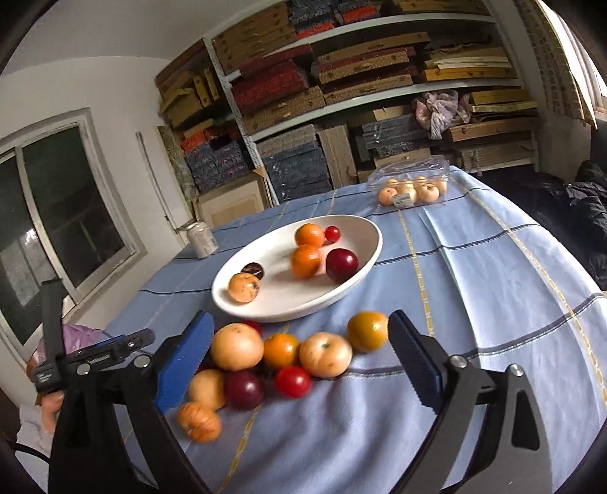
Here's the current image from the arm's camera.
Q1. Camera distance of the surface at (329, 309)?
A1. 264 mm

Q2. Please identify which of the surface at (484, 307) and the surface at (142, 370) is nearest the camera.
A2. The surface at (142, 370)

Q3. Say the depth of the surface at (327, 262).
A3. 284 mm

